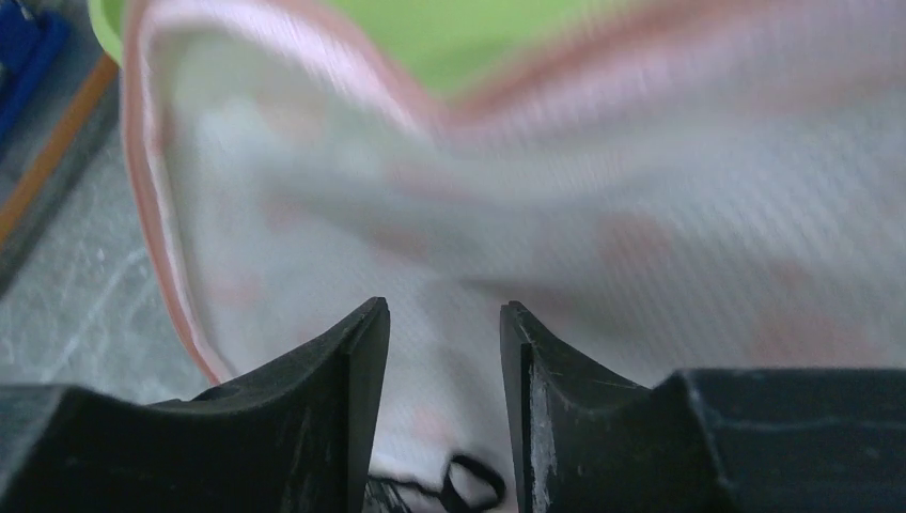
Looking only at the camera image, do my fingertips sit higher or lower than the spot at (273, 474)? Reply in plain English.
The fingertips are higher in the camera image.
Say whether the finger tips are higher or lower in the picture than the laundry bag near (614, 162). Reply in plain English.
In the picture, the finger tips appear lower than the laundry bag near (614, 162).
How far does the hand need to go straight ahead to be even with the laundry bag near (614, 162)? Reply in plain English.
The along-axis distance from the fingertips to the laundry bag near (614, 162) works out to 3.1 centimetres.
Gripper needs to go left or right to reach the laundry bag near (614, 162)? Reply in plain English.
In this image, the laundry bag near (614, 162) sits on the gripper's right.
